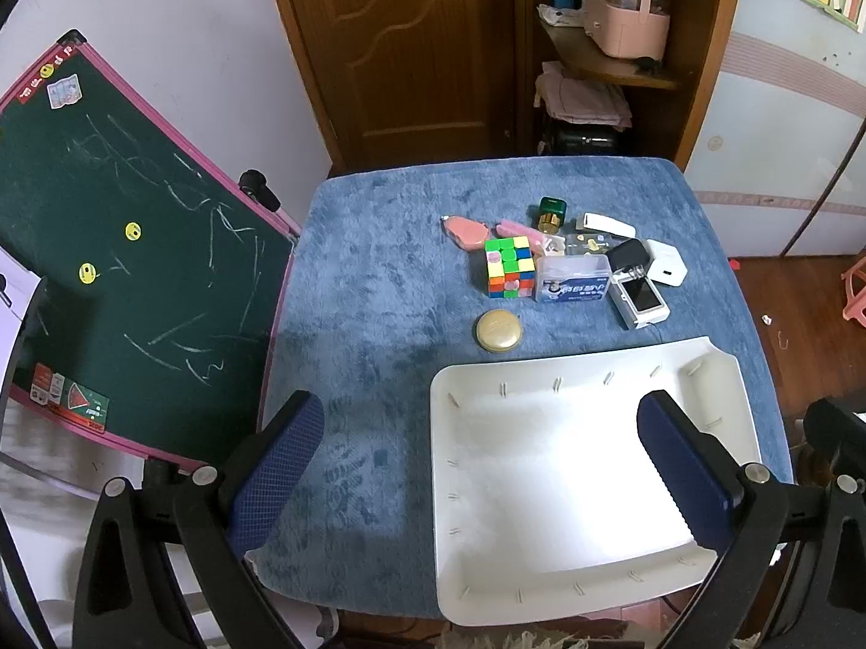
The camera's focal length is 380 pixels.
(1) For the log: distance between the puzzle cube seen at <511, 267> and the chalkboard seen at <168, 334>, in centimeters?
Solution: That's roughly 49.9 centimeters.
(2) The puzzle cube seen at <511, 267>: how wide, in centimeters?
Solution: I'd put it at 5.5 centimeters.
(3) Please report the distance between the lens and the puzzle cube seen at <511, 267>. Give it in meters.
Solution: 0.433 meters.
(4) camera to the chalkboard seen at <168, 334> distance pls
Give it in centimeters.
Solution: The chalkboard seen at <168, 334> sits about 40.8 centimeters away.
